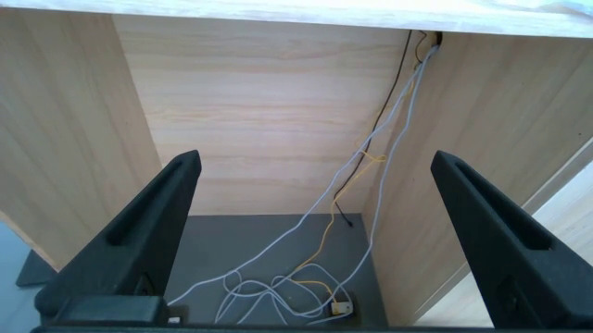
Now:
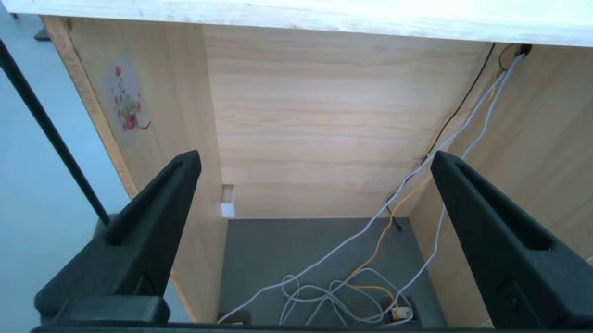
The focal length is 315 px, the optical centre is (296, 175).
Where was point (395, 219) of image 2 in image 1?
[344, 215]
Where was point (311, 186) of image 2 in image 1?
[255, 181]
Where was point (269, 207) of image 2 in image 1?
[217, 202]
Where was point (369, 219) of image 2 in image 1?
[320, 215]
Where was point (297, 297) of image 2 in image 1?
[238, 292]
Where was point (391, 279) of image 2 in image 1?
[334, 274]
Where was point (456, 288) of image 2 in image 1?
[393, 282]
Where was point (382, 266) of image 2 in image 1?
[326, 262]
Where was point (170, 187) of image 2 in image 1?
on the gripper
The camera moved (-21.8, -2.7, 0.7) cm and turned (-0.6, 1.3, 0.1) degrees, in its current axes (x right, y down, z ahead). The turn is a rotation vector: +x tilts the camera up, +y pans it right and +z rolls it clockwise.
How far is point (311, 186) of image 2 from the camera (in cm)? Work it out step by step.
Match in image 1: (255, 181)
Lens distortion: small
With the camera's turn undone = (255, 181) rotated by (0.6, -1.3, -0.1) degrees = (248, 178)
Shift in x = 248 - 311 = -63 px
Pixels from centre = 248 - 296 = -48 px
Depth = (focal length * move right - pixels from centre * move ahead) / shift = (315 * (-21.8) - (-48) * 0.7) / (-63) = (-6867 - (-33.6)) / (-63) = -6833.4 / (-63) = 108.5 cm
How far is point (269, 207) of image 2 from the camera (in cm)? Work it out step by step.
Match in image 1: (217, 202)
Lens distortion: small
With the camera's turn undone = (217, 202) rotated by (0.6, -1.3, -0.1) degrees = (209, 199)
Shift in x = 209 - 269 = -60 px
Pixels from centre = 209 - 296 = -87 px
Depth = (focal length * move right - pixels from centre * move ahead) / shift = (315 * (-21.8) - (-87) * 0.7) / (-60) = (-6867 - (-60.9)) / (-60) = -6806.1 / (-60) = 113.4 cm
